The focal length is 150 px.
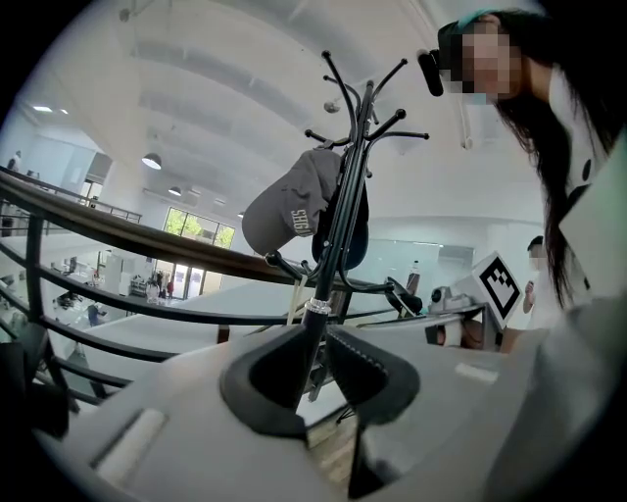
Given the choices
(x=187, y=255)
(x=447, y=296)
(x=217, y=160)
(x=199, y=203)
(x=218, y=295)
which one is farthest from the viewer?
(x=199, y=203)

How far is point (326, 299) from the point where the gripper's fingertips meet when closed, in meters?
0.175

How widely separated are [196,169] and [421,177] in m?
6.374

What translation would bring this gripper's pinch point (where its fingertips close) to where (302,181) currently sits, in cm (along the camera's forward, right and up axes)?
(12.8, -3.0, 17.4)

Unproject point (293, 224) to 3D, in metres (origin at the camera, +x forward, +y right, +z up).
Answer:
(0.253, -0.038, 0.050)

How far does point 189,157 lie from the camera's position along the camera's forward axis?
10.841ft

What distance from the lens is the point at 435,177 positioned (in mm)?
1947

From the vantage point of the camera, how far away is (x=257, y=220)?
0.833ft

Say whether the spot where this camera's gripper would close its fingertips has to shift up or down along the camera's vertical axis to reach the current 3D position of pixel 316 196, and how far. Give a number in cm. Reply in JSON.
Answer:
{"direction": "up", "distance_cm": 14.5}

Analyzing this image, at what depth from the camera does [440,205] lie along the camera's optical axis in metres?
1.880

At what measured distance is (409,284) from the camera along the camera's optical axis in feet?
6.397

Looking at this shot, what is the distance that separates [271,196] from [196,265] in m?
0.318

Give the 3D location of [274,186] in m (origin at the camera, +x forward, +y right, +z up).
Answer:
(0.249, -0.073, 0.119)

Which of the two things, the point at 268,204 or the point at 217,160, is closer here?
the point at 268,204

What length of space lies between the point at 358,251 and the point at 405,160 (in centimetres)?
324.3

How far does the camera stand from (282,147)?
3.099m

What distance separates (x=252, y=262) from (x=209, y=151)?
4919 mm

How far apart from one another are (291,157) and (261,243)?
396.5cm

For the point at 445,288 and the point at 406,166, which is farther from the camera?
the point at 406,166

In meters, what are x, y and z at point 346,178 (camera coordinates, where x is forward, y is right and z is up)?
(0.287, 0.065, 0.154)

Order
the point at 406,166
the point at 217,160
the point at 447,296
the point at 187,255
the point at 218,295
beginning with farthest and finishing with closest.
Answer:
the point at 217,160, the point at 406,166, the point at 218,295, the point at 187,255, the point at 447,296

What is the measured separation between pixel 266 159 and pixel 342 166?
13.808 feet

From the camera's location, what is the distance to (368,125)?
0.301 metres

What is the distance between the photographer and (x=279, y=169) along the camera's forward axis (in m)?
3.840

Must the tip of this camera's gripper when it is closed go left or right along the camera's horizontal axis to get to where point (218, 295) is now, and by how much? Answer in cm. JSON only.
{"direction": "left", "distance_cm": 127.2}

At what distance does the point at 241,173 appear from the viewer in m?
4.099

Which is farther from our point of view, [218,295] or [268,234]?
[218,295]
